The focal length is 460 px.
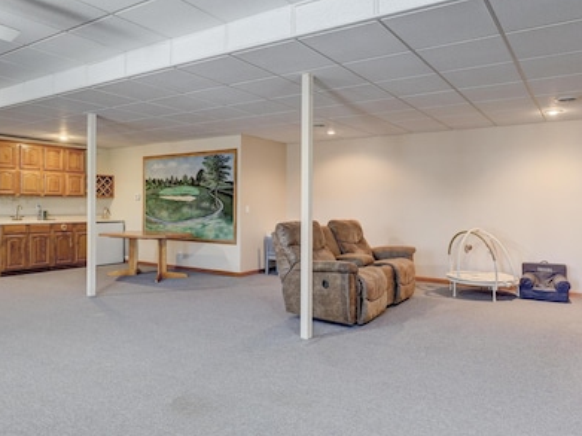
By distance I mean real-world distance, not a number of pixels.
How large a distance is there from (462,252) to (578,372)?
12.7ft

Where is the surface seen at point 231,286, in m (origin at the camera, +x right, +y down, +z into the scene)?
(-0.92, 1.07, 7.21)

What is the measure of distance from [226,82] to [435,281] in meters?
4.67

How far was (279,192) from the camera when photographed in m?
9.08

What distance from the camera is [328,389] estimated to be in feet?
10.3

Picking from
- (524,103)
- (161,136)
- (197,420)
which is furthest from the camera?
(161,136)

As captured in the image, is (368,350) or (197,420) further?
(368,350)

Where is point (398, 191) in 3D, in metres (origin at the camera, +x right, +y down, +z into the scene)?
(1.87, -0.47, 7.82)

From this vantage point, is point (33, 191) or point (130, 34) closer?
point (130, 34)

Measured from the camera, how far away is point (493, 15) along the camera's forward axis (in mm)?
3030

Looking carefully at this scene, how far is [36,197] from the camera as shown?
9531 mm

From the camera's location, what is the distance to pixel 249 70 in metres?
4.42

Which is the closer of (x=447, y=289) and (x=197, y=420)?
(x=197, y=420)

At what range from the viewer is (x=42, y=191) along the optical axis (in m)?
9.29

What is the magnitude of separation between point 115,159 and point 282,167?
4032 millimetres

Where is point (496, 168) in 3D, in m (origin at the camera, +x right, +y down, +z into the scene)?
(3.20, -0.76, 6.91)

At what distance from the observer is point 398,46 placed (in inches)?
144

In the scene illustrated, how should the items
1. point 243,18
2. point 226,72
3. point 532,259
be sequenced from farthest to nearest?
point 532,259 → point 226,72 → point 243,18

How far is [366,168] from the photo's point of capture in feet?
26.7

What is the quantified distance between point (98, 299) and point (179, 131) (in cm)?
324

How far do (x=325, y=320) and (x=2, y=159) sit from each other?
711cm

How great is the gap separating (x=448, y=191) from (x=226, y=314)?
13.7ft

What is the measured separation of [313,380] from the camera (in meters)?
3.29
